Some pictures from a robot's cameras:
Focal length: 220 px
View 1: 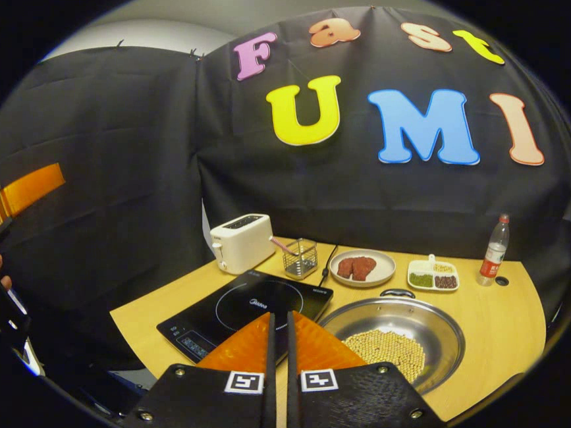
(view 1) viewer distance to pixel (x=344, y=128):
70.5 cm.
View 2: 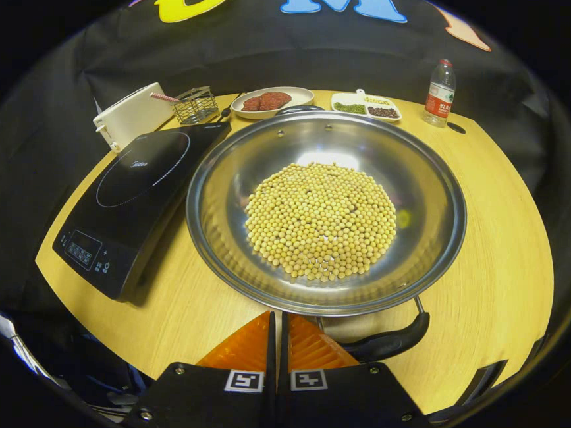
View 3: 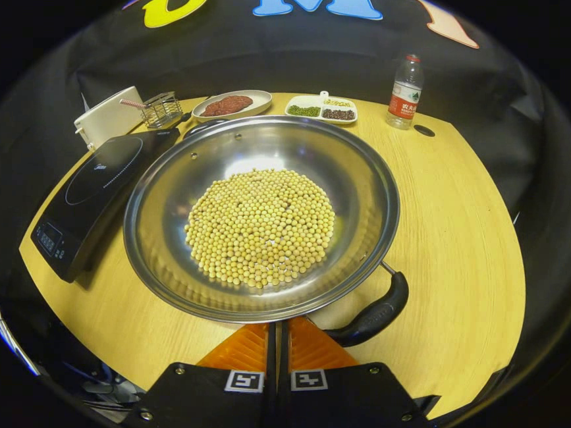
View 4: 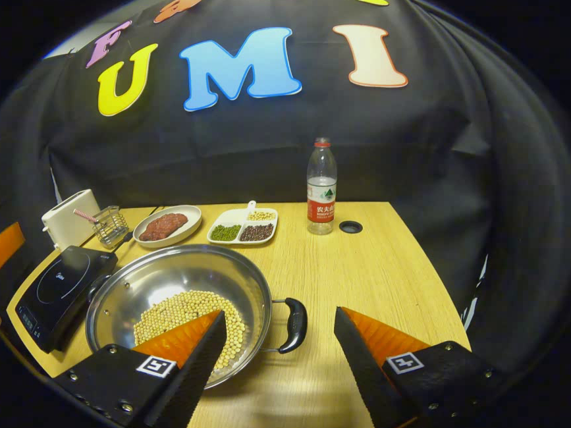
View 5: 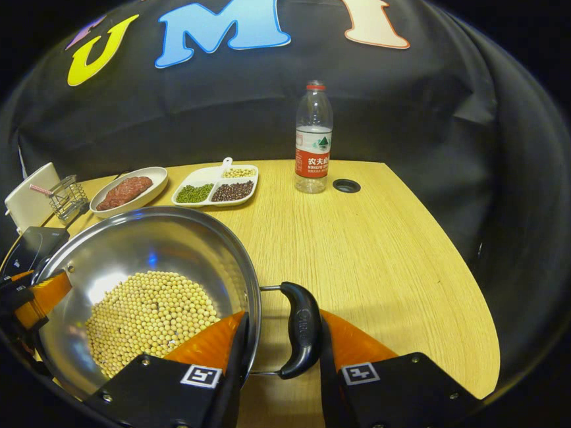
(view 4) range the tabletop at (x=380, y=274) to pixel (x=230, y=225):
36.5 cm.
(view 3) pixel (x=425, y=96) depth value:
42.0 cm.
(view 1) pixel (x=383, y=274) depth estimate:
56.5 cm.
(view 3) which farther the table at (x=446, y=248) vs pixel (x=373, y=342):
The table at (x=446, y=248).
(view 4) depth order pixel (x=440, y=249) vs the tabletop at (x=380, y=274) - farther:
Pixel (x=440, y=249).
